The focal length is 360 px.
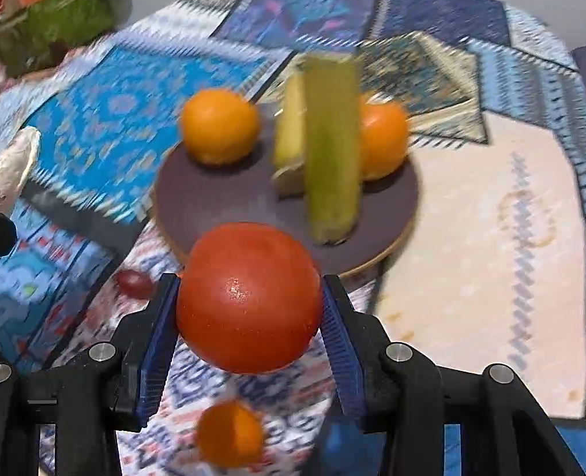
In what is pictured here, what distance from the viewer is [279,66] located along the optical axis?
1.265 feet

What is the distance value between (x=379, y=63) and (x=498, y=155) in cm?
16.7

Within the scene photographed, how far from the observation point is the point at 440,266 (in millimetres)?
222

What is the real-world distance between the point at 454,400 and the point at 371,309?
142mm

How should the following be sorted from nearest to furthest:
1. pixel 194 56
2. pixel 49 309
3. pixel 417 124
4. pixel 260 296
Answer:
pixel 260 296, pixel 49 309, pixel 417 124, pixel 194 56

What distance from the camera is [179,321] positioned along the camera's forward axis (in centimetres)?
10.1

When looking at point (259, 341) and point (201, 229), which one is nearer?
point (259, 341)

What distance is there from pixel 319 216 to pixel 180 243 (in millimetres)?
91

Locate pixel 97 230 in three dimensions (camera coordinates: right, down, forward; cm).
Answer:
(-14.8, -0.3, 24.3)

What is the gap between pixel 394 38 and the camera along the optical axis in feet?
1.25

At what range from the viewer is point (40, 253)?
0.24m

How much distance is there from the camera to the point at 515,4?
91.0 cm

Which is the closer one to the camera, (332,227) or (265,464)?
(265,464)

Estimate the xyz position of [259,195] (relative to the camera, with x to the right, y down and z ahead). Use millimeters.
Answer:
(-25, -31, 261)

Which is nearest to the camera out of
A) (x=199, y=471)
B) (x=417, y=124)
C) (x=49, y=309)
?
(x=199, y=471)

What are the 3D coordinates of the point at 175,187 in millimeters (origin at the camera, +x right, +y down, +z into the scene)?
(-89, -38, 259)

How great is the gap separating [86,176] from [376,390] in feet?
1.03

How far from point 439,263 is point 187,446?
0.19 metres

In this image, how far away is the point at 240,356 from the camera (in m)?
0.10

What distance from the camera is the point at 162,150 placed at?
28.8 centimetres

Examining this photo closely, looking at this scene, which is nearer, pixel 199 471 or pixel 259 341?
pixel 259 341

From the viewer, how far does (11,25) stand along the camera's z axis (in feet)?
3.03

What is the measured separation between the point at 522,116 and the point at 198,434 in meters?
0.42
